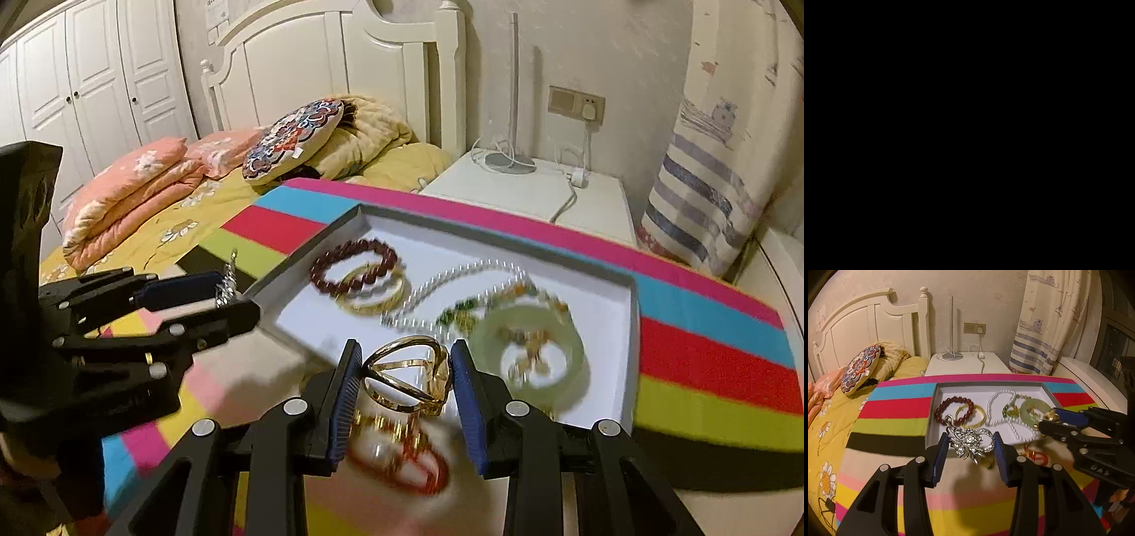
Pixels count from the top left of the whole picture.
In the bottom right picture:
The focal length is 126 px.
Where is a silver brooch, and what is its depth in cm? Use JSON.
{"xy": [969, 440], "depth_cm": 11.9}
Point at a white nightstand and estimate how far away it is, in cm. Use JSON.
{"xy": [967, 363], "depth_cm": 78.2}
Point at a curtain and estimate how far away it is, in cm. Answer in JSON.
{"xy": [1048, 323], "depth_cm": 53.4}
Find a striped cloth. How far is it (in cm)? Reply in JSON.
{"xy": [894, 404], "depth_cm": 26.9}
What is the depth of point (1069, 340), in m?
0.439
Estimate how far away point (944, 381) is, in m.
0.350
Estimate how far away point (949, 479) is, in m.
0.159
